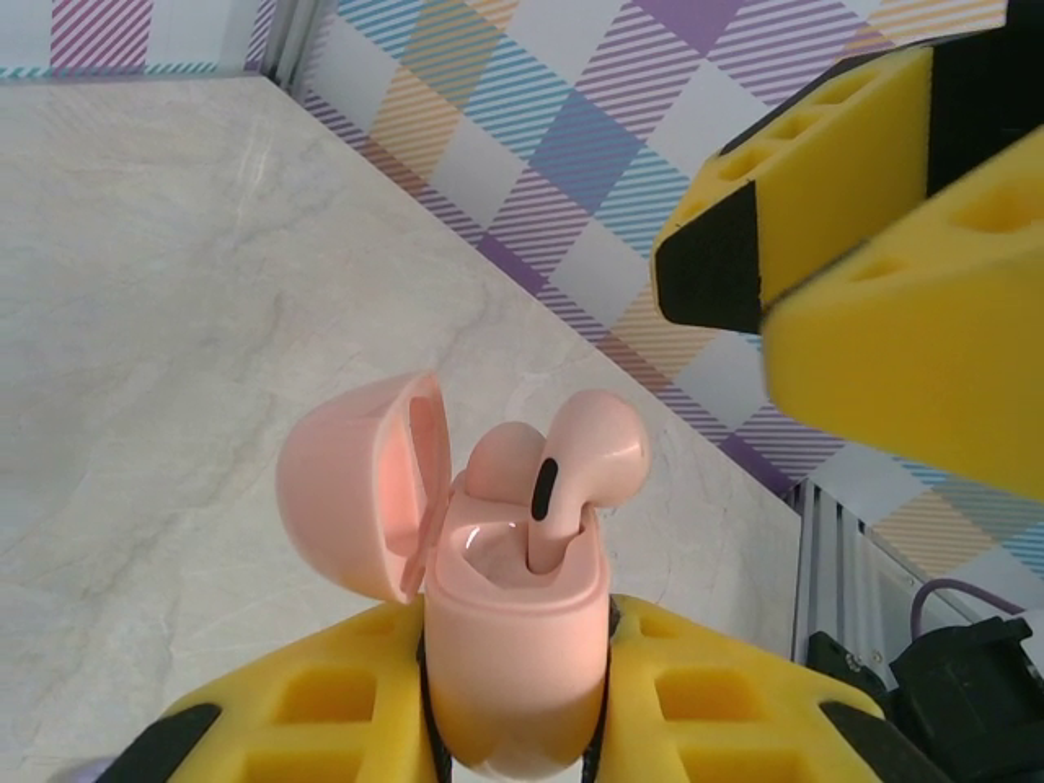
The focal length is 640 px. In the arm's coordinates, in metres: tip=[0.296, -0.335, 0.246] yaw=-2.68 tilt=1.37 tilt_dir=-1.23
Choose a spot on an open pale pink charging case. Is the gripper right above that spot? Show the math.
Open pale pink charging case: at (504, 638)
Spot straight below the gripper: (518, 636)
Error right in the picture ≈ -0.015 m
Error up in the picture ≈ -0.017 m
Picture right, in the arm's axes = (cos(yaw), sin(yaw)) = (cos(-2.68), sin(-2.68)) = (-0.895, -0.445)
Picture up, in the arm's axes = (-sin(yaw), cos(yaw)) = (0.445, -0.895)
Move = error right × picture right + error up × picture up = -0.015 × (-0.895, -0.445) + (-0.017) × (0.445, -0.895) = (0.006, 0.022) m
Goal = tip + move = (0.296, -0.335) + (0.006, 0.022) = (0.302, -0.313) m
Length of the move = √(0.006² + 0.022²) = 0.023 m
Lined up (within 0.02 m)? 0.023 ≥ 0.02, so no
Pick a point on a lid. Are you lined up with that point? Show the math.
Lid: at (351, 490)
Spot straight below the gripper: (518, 636)
Error right in the picture ≈ -0.034 m
Error up in the picture ≈ -0.007 m, ignoring height (the point only appears above the landing spot because of the viewpoint)
Picture right, in the arm's axes = (cos(yaw), sin(yaw)) = (cos(-2.68), sin(-2.68)) = (-0.895, -0.445)
Picture up, in the arm's axes = (-sin(yaw), cos(yaw)) = (0.445, -0.895)
Move = error right × picture right + error up × picture up = -0.034 × (-0.895, -0.445) + (-0.007) × (0.445, -0.895) = (0.027, 0.021) m
Goal = tip + move = (0.296, -0.335) + (0.027, 0.021) = (0.323, -0.314) m
Length of the move = √(0.027² + 0.021²) = 0.034 m
Lined up (within 0.02 m)? 0.034 ≥ 0.02, so no
